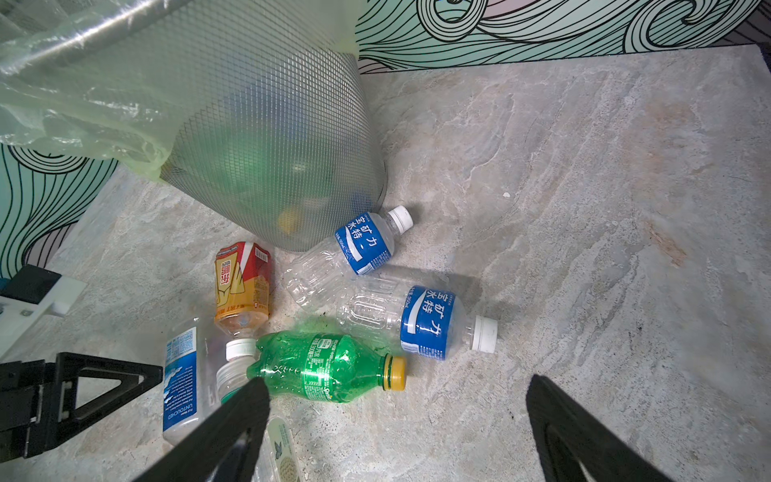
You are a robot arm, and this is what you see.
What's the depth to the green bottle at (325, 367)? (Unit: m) 0.258 m
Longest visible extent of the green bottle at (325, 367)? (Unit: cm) 14.9 cm
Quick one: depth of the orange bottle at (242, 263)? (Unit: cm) 33.8 cm
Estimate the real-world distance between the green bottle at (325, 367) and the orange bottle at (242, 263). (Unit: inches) 6.7 in
